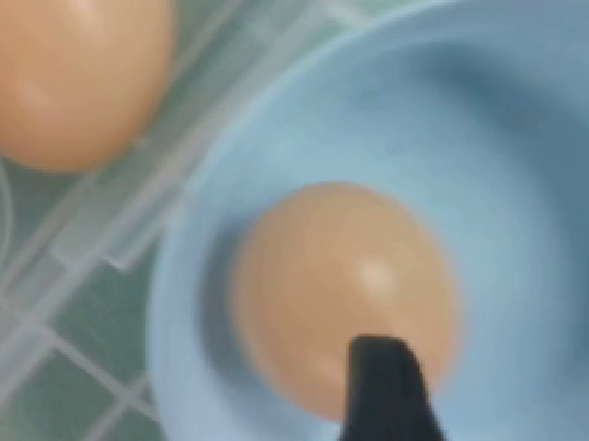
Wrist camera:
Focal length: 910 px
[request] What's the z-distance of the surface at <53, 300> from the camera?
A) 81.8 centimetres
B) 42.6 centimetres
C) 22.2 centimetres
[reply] C) 22.2 centimetres
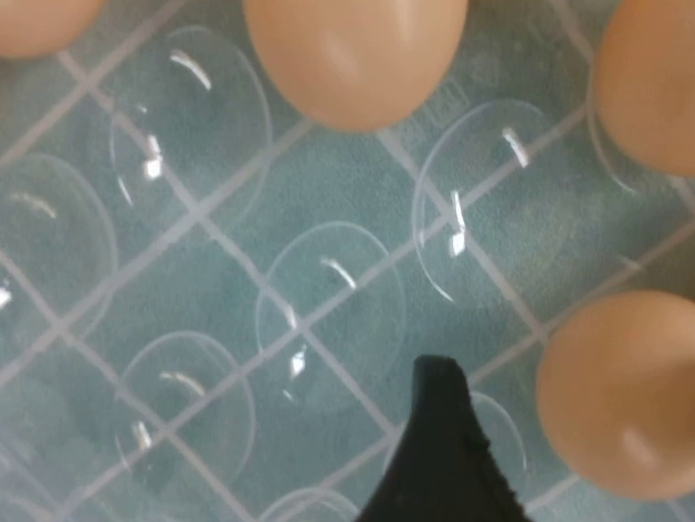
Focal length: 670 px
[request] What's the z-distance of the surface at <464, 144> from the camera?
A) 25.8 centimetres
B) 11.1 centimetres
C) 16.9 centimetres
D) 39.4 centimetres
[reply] C) 16.9 centimetres
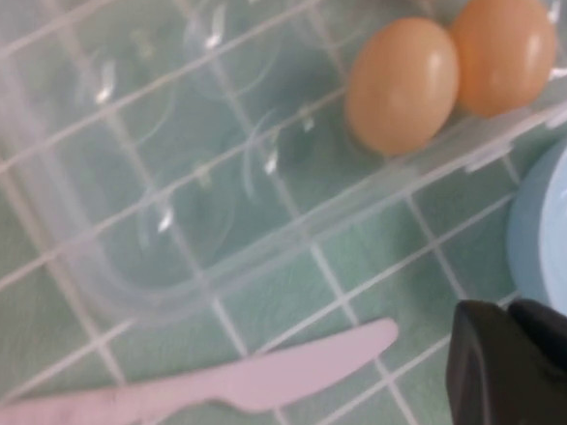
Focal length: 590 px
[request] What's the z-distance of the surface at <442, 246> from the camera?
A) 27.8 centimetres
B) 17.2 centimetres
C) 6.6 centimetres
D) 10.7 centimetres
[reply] A) 27.8 centimetres
